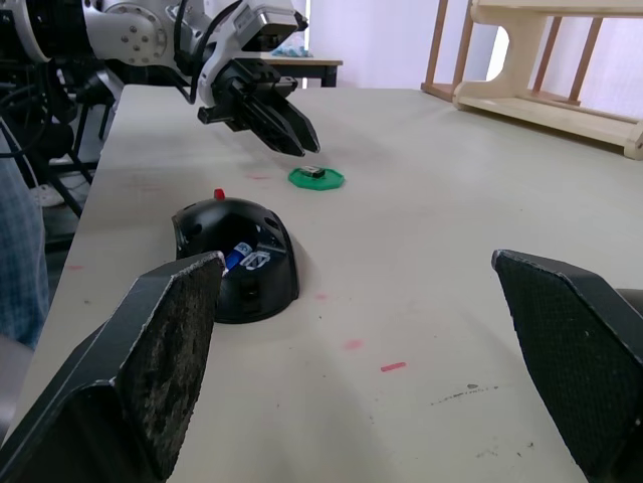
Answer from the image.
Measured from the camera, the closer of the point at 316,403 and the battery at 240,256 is the point at 316,403.
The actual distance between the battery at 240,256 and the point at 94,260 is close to 3.4in.
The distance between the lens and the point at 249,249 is 7.9in.
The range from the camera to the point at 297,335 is 6.7in.
